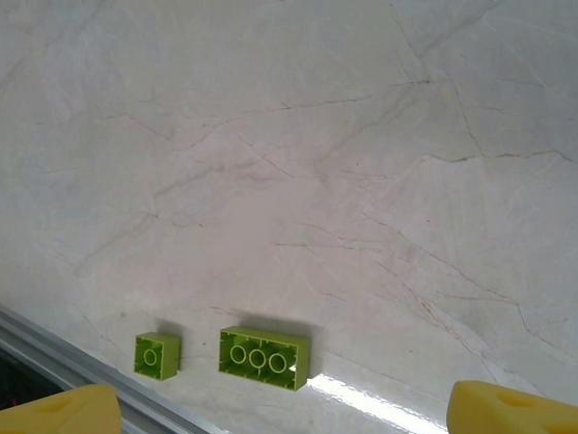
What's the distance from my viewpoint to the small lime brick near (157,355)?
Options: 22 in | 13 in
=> 13 in
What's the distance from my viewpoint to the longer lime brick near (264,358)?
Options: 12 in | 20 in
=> 12 in
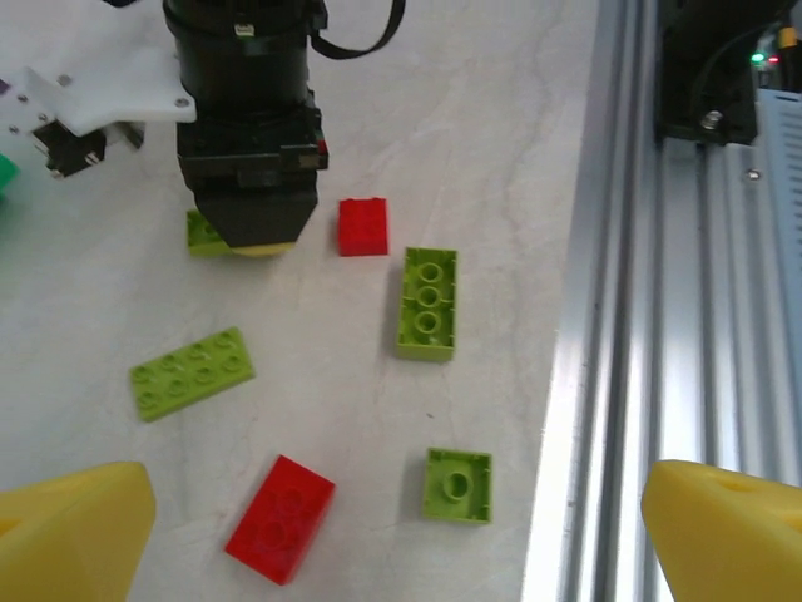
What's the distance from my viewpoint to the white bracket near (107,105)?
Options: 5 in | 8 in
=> 8 in
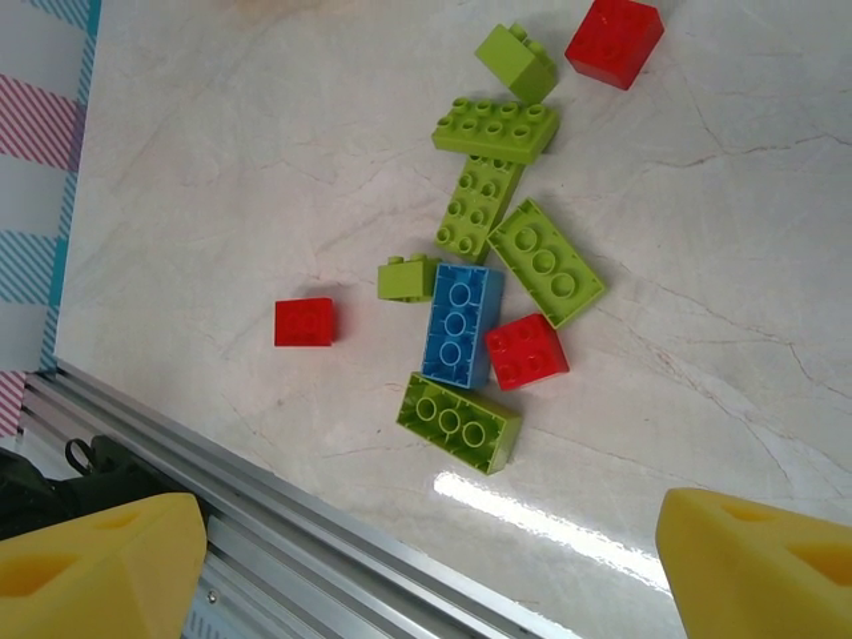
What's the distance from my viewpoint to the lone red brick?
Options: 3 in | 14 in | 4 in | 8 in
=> 14 in
